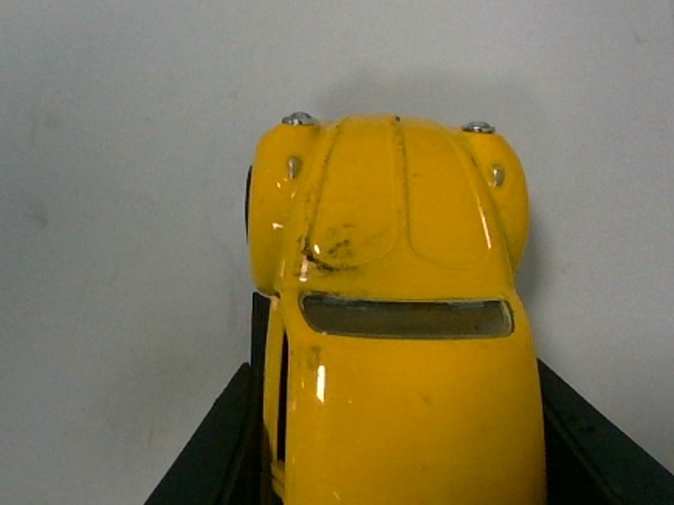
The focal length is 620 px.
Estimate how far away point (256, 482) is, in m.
0.084
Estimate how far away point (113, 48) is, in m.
0.138
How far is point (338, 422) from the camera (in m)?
0.076
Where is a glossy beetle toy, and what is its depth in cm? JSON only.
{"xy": [402, 321], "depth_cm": 8.3}
